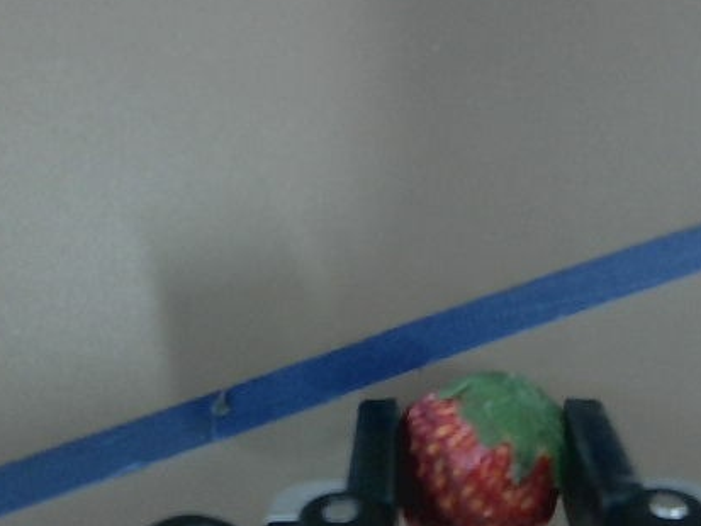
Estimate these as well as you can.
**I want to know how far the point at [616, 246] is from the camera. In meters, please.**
Somewhere near 0.154 meters.

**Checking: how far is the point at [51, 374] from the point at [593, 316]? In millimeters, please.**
My estimate is 104 millimeters.

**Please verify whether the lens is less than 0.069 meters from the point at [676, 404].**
no

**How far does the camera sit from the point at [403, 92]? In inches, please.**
It's roughly 5.6 inches from the lens.

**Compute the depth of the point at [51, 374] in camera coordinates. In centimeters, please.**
15.1 centimeters, roughly.

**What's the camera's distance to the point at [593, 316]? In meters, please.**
Around 0.157 meters.

